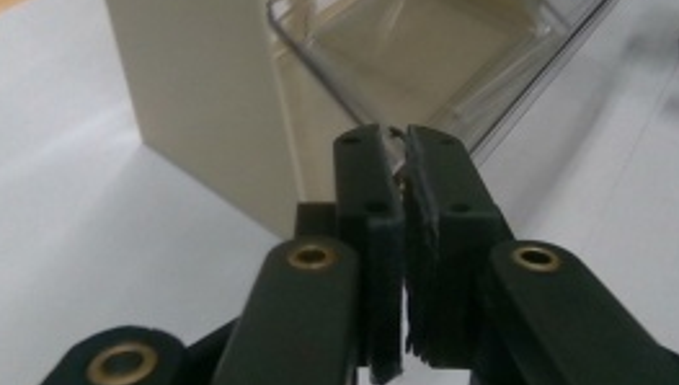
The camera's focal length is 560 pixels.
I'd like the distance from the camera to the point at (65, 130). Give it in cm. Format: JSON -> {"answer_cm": 32.1}
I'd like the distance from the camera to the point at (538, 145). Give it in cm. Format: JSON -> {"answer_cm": 34.5}
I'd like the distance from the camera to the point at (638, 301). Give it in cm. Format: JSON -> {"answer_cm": 27.6}
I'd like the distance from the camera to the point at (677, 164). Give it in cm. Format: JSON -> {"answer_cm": 34.7}
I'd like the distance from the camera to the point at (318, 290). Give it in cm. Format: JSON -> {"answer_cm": 7.3}
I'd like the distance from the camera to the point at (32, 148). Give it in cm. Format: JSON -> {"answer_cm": 31.0}
